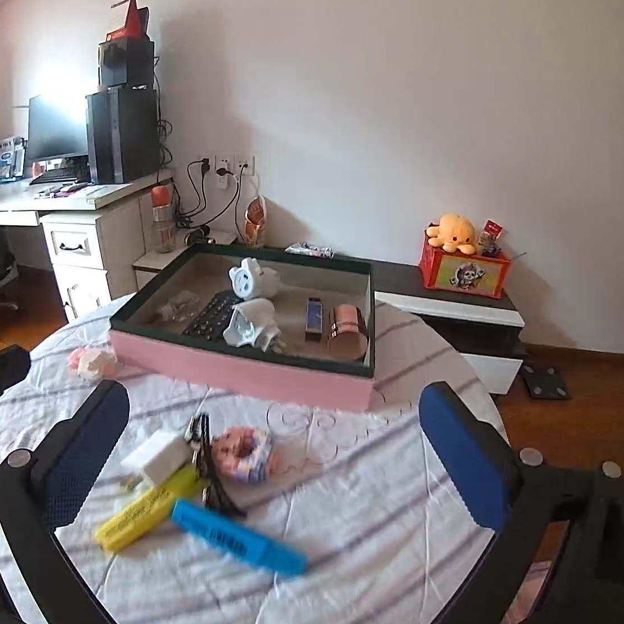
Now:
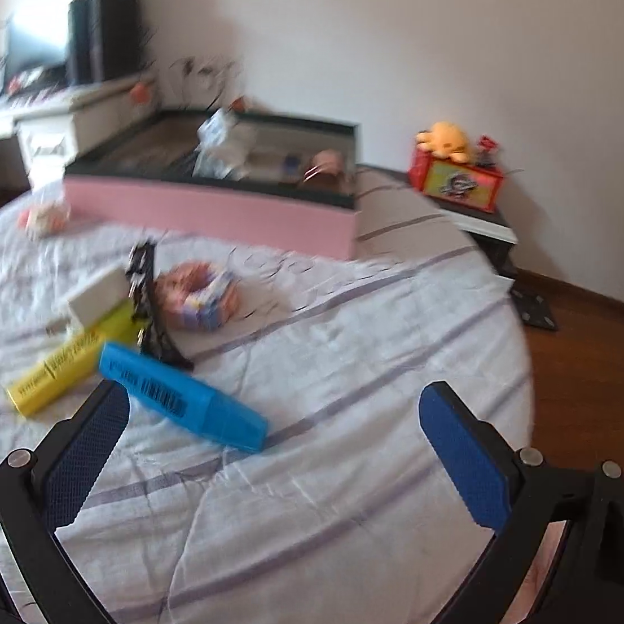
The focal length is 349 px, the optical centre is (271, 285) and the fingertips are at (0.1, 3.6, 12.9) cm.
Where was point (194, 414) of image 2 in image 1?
[252, 555]
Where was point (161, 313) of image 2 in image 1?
[218, 474]
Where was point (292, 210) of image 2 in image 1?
[317, 377]
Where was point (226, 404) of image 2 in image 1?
[275, 547]
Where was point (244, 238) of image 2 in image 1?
[276, 397]
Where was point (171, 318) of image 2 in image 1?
[227, 479]
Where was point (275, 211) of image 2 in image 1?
[302, 378]
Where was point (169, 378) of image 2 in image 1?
[231, 528]
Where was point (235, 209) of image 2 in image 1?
[268, 374]
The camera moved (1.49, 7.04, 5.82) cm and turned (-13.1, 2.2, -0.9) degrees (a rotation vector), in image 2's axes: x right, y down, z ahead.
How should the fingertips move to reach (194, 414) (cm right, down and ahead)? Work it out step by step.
Same point in image 1: (252, 555)
Lens distortion: large, but it mostly cancels out here
Corrected for the turn = (252, 555) rotated by (13.1, -2.2, 0.9) degrees = (239, 445)
Disparity in x = 239 - 194 = 45 px
Pixels from centre = 239 - 271 = -32 px
Depth = (focal length * move right - pixels from centre * move ahead) / disparity = (349 * 1.49 - (-32) * 5.82) / 45 = (520.01 - (-186.24)) / 45 = 706.25 / 45 = 15.7 cm
Right of the camera ~ -3.7 cm
Down from the camera ~ 6.2 cm
From the fingertips = (right, down, depth) - fingertips = (-3.7, 6.2, 15.7) - (0.1, 3.6, 12.9) = (-3.8, 2.6, 2.8) cm
Between the fingers? no
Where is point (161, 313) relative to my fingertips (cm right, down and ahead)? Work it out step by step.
Same point in image 1: (218, 474)
Lens distortion: too large to triangulate
Depth ~ 20.6 cm
Right of the camera ~ -6.7 cm
Down from the camera ~ 1.7 cm
From the fingertips = (right, down, depth) - fingertips = (-6.7, 1.7, 20.6) - (0.1, 3.6, 12.9) = (-6.8, -1.9, 7.7) cm
Between the fingers? no
